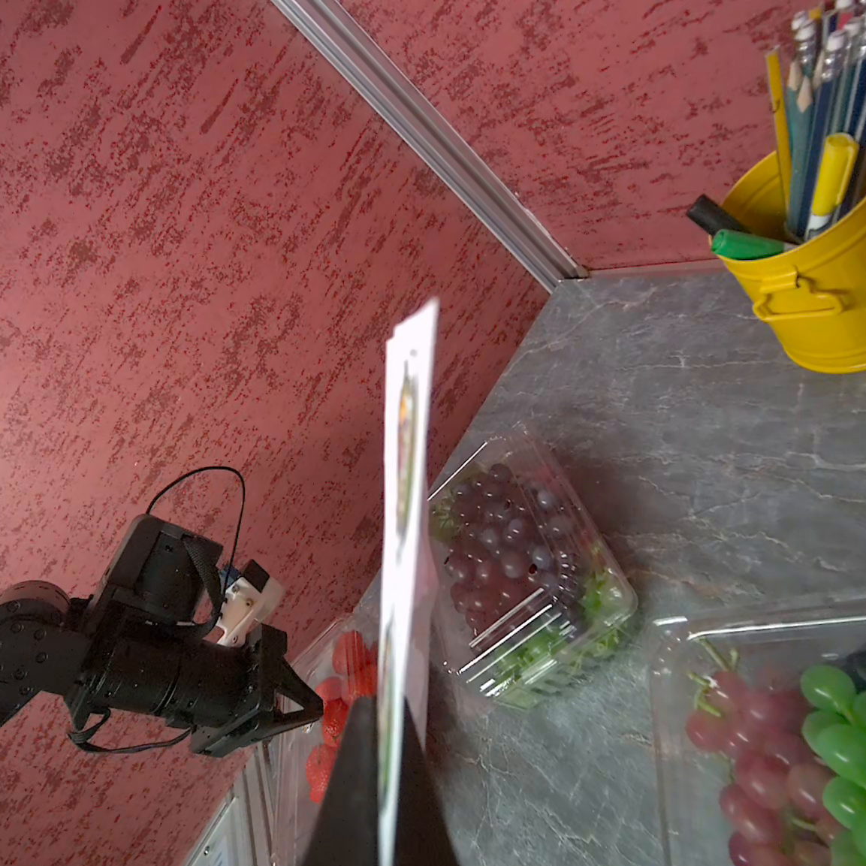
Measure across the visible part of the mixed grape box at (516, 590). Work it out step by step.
Real size ≈ 19.2 cm
Endpoints: (450, 478), (571, 682)
Size in the image = √((571 - 450)² + (682 - 478)²) = 237 px
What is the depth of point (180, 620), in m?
0.373
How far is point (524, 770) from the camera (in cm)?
38.5
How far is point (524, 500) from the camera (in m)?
0.410
